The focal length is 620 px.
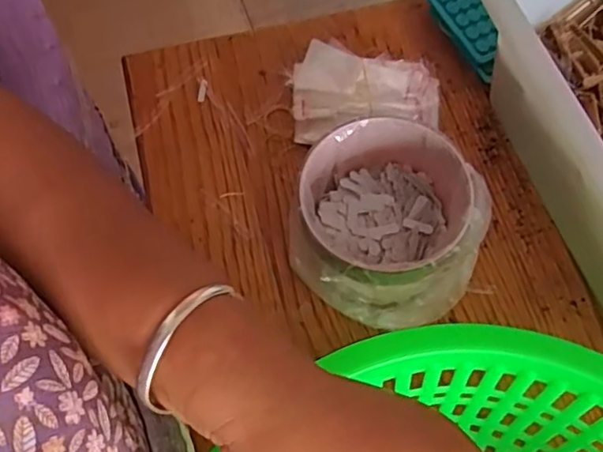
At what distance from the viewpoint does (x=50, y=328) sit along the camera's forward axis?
225 mm

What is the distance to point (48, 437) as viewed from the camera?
7.87 inches

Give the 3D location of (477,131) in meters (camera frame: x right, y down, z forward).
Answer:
(0.146, -0.079, 0.518)

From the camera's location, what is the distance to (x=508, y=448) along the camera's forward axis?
406mm

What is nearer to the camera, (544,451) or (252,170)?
(544,451)

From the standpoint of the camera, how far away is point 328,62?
506 mm

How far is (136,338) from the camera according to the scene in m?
0.232

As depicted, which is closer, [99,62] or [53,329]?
[53,329]

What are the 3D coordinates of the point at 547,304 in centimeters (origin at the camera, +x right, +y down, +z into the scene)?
(18.2, 5.8, 46.1)

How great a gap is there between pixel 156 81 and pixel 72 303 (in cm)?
33.6

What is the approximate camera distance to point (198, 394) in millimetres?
211

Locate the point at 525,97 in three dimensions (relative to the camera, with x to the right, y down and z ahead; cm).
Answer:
(16.4, -9.4, 45.5)

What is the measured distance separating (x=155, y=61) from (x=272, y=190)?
0.162 m

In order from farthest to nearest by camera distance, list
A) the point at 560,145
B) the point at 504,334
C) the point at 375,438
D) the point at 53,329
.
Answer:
1. the point at 560,145
2. the point at 504,334
3. the point at 53,329
4. the point at 375,438

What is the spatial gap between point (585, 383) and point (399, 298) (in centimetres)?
14.6

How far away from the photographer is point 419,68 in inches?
20.00

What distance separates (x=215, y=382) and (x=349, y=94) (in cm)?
33.4

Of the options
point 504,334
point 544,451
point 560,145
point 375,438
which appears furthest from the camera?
point 560,145

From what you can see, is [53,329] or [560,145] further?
[560,145]

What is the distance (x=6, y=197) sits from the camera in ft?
0.859

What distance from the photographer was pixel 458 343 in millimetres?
337

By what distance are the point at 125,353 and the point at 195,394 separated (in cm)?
4.3

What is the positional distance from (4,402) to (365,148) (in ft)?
1.034
